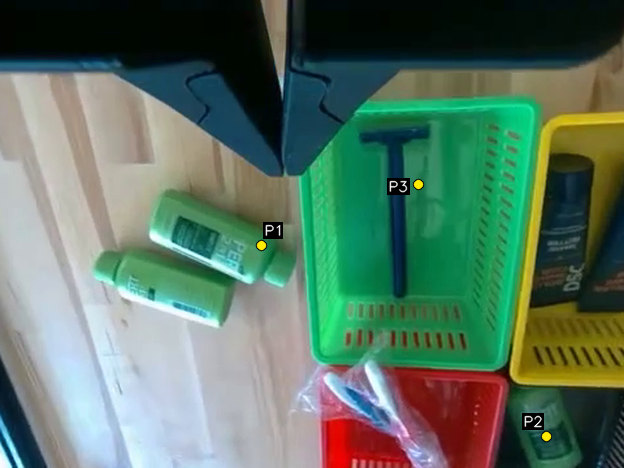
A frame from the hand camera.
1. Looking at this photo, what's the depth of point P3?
approximately 26.3 cm
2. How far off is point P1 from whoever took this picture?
approximately 27.5 cm
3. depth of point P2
approximately 29.2 cm
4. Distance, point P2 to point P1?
approximately 24.1 cm
